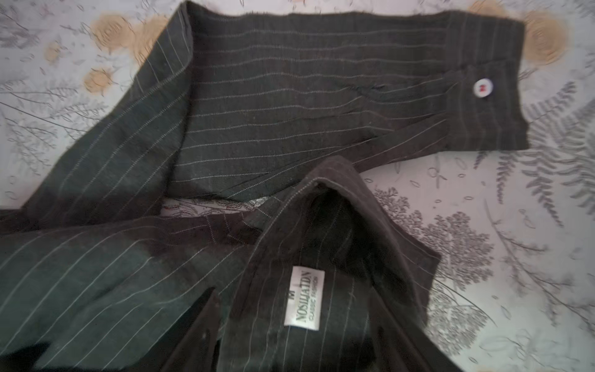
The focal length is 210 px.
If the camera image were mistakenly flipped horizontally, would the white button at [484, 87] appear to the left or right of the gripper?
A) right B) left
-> B
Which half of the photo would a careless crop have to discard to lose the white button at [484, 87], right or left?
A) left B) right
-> B
